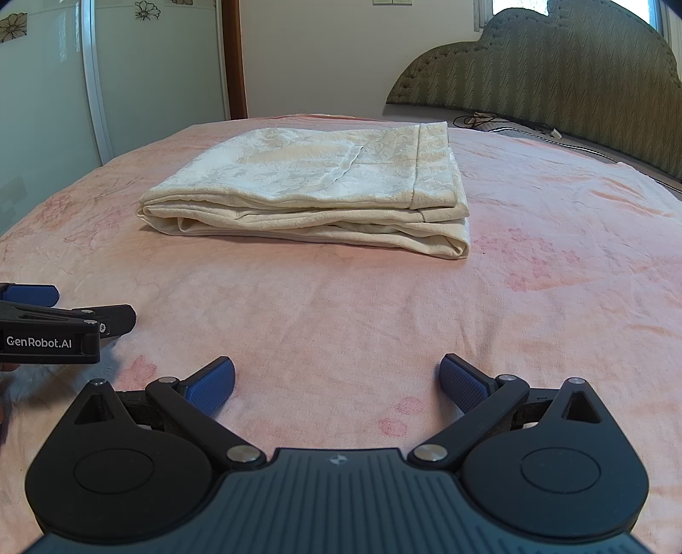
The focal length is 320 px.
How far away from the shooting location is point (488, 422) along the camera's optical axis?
68mm

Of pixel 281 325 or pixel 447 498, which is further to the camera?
pixel 281 325

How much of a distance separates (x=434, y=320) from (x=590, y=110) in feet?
5.266

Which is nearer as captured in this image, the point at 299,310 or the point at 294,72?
the point at 299,310

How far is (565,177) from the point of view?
41.4cm

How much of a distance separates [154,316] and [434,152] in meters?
0.261

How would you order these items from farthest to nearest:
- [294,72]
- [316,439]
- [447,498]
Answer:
[294,72]
[316,439]
[447,498]

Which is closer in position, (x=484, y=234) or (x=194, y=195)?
(x=194, y=195)

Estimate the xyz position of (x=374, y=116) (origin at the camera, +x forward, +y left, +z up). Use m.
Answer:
(1.376, -0.137, 0.840)

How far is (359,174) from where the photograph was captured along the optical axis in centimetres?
25.5

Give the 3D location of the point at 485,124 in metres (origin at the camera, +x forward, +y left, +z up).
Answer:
(1.029, -0.542, 0.644)

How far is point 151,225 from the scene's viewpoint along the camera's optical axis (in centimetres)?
24.4

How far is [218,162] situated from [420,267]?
0.788 ft

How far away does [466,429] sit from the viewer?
0.066 meters

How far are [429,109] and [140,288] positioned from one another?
1.464 metres

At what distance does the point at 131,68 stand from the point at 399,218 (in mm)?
1250

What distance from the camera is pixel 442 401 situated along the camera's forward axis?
13.4 cm

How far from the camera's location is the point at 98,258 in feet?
0.738

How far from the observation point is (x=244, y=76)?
1.388 meters

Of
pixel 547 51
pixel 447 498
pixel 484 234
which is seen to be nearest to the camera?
pixel 447 498

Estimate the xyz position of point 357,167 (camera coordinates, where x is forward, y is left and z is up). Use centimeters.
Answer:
(27.2, -1.1, 11.1)

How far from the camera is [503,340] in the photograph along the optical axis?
0.163m

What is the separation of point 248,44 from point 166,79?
0.582m
